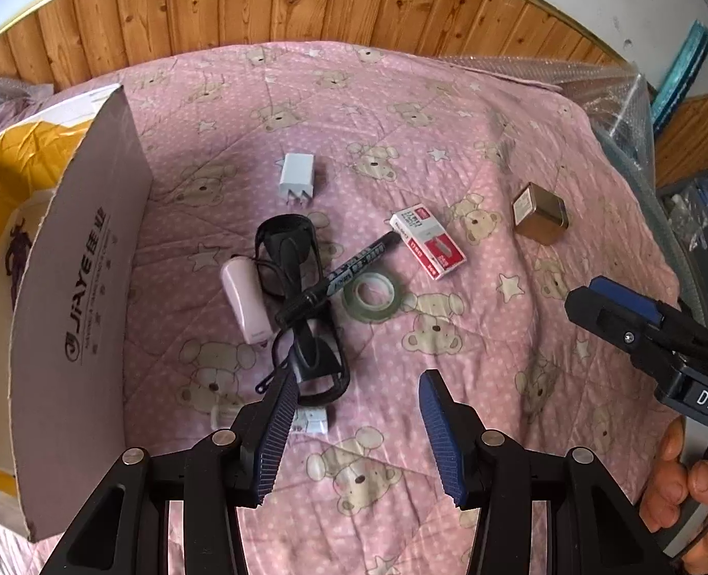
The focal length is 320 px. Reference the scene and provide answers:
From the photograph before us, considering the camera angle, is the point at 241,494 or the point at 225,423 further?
the point at 225,423

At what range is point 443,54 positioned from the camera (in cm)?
49.0

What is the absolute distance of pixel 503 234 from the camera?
295 millimetres

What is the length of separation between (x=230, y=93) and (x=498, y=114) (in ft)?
1.383

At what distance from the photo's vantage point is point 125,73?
1.137 ft

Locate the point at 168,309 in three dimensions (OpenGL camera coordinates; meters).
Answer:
(-0.146, -0.017, -0.219)

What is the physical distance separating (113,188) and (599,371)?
49.0cm

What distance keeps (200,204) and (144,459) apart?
25.3 cm

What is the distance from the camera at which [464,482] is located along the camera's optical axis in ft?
0.208

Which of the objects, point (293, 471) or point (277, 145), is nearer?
point (293, 471)

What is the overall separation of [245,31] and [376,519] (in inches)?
26.53

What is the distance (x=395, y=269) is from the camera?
0.888ft

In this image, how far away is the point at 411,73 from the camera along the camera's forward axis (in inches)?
17.53

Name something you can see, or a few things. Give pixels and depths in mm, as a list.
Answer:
- bed quilt (488, 366): 246 mm

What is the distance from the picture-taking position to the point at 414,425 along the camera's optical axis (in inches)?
8.59

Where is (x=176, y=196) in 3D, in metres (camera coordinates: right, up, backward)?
(-0.171, 0.089, -0.264)

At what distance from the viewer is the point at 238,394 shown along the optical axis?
0.205 m

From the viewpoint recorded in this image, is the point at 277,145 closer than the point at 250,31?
Yes
